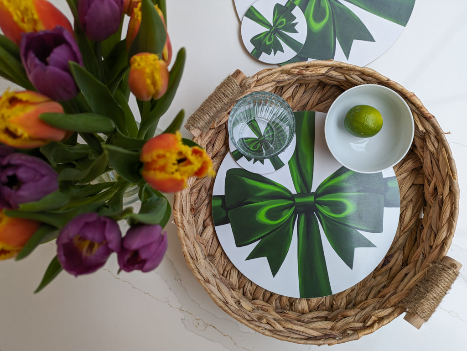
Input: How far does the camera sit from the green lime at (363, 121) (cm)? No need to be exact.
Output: 62 cm
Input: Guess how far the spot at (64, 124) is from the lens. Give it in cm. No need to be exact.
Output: 37 cm
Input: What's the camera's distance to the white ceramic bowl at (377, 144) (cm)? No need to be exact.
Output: 67 cm
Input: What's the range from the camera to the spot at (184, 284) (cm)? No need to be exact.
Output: 68 cm
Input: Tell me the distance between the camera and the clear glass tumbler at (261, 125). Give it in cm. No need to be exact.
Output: 70 cm
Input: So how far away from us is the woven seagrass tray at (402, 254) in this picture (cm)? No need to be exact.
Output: 67 cm
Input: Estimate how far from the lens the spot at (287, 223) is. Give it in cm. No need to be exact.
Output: 67 cm
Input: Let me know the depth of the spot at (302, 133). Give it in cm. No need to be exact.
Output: 67 cm
